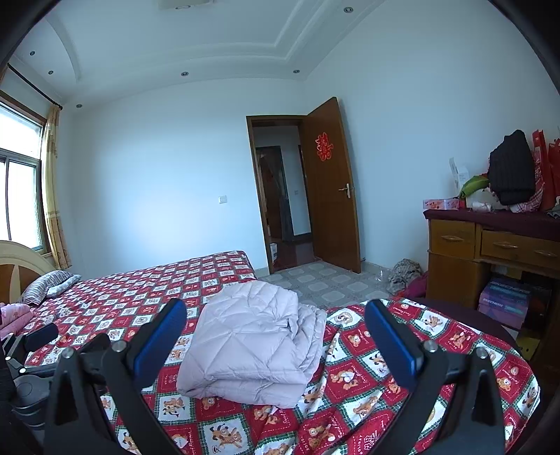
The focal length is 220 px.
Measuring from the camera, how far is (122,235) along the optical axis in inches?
80.28

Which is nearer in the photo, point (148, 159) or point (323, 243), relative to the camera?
point (148, 159)

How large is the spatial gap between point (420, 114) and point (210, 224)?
92.48 inches

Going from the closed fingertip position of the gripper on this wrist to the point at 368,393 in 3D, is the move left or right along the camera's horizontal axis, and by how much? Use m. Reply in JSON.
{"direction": "right", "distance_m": 0.150}

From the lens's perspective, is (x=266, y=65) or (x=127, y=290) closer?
(x=127, y=290)

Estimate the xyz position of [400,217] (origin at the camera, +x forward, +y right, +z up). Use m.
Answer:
(1.600, 1.081, 0.187)

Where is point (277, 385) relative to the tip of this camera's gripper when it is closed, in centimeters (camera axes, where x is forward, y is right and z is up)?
(13.5, 0.2, -18.1)

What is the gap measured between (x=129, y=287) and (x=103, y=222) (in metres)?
1.552

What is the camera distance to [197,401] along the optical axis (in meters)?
0.282

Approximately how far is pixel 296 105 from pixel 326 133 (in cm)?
79.9

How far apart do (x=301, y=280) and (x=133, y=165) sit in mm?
2394

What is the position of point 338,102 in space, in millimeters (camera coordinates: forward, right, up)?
(1937, 705, 1510)

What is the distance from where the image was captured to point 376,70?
1297mm

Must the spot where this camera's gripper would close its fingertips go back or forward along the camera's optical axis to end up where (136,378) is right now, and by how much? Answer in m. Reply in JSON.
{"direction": "back", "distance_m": 0.072}

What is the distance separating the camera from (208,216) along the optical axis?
2.378 meters

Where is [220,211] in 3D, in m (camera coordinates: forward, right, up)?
(2.422, -0.630, 0.319)

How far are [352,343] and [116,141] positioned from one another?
2.945 m

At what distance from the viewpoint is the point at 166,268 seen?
1384 millimetres

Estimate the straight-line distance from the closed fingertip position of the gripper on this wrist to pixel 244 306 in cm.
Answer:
33.2

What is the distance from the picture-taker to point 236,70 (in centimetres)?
208.2

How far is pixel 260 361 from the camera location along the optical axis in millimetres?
277

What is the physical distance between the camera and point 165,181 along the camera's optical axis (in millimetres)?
2168

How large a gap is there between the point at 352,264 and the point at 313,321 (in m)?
2.026

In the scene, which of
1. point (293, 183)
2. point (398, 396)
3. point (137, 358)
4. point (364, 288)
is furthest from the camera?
point (293, 183)

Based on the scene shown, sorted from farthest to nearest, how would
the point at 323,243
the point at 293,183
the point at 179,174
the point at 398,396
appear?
the point at 293,183, the point at 323,243, the point at 179,174, the point at 398,396

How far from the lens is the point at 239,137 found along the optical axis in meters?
2.378

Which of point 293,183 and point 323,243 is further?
point 293,183
